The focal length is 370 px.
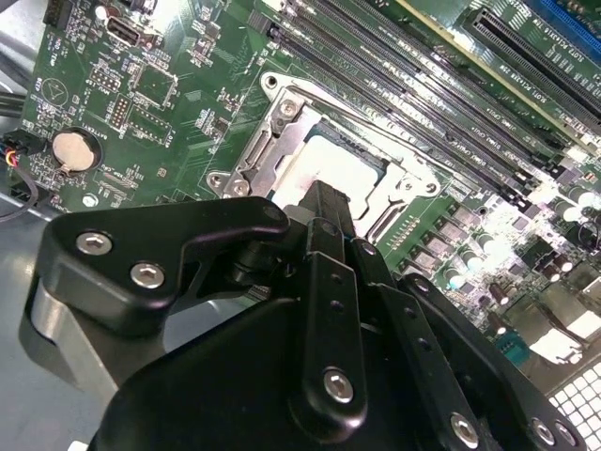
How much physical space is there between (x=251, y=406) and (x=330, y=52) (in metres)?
0.150

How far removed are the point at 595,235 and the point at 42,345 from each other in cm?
23.3

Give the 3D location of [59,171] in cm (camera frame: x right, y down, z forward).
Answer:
(-12.7, -2.7, 19.5)

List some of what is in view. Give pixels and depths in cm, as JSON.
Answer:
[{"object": "pale square", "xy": [333, 173], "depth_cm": 18.2}]

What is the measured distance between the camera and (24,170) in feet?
0.639

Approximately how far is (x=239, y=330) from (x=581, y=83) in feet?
0.626

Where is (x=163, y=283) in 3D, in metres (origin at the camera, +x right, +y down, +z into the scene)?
(-0.026, 0.011, 0.070)

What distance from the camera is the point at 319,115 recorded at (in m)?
0.172

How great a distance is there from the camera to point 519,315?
216 mm

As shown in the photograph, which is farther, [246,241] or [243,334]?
[246,241]

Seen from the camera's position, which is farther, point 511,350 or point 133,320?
point 511,350

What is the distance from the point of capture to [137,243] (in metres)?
0.076

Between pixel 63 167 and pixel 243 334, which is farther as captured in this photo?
pixel 63 167

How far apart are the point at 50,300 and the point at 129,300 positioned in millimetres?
18

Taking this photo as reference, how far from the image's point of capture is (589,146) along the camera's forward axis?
0.181 m

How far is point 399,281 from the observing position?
0.120 metres

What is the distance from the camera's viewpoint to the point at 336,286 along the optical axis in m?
0.089

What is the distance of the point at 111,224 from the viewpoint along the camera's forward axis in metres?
0.077
